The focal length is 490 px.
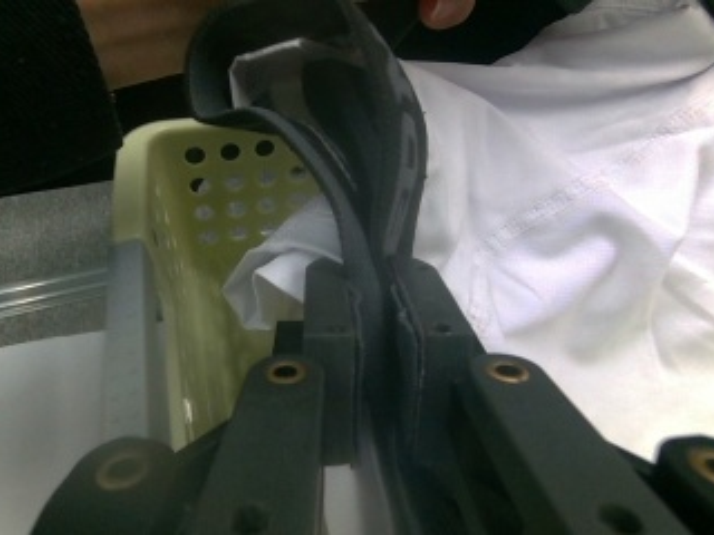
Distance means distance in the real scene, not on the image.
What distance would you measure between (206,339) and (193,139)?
0.089 m

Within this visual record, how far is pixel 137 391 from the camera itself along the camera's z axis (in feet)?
0.377

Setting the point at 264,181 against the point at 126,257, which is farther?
the point at 264,181

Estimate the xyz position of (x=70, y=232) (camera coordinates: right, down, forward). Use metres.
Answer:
(-0.727, -0.088, 1.171)

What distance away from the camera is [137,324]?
0.420 ft

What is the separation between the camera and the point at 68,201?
124.7 cm

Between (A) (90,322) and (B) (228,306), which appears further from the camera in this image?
(A) (90,322)

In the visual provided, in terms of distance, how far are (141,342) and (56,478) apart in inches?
3.83

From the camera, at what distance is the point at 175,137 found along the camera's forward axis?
0.195 meters

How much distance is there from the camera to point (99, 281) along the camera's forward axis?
1.079 m

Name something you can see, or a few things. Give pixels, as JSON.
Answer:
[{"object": "dark grey band", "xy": [364, 123]}, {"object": "white garment", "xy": [587, 224]}]

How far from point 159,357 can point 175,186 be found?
0.331ft

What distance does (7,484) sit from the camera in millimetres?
171

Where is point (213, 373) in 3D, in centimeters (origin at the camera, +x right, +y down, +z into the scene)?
(-6.4, 4.7, 21.0)

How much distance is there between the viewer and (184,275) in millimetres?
223

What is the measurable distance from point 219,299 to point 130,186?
85 mm

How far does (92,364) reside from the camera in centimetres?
20.7

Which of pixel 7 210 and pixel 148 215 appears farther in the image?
pixel 7 210
